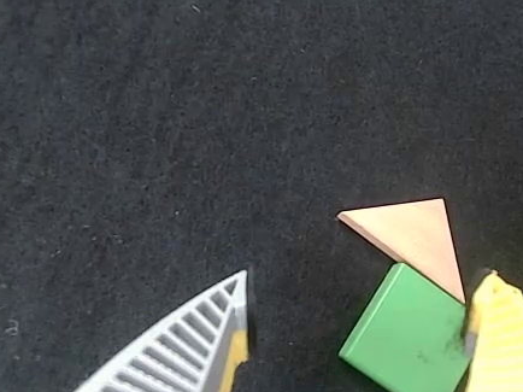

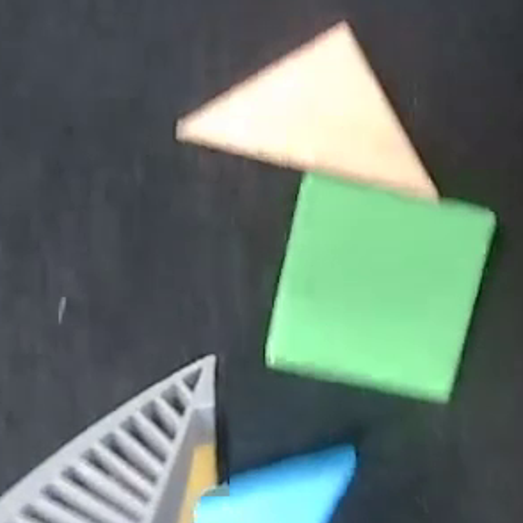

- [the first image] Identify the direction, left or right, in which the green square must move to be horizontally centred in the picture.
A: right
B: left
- B
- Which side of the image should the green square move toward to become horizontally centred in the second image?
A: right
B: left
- B
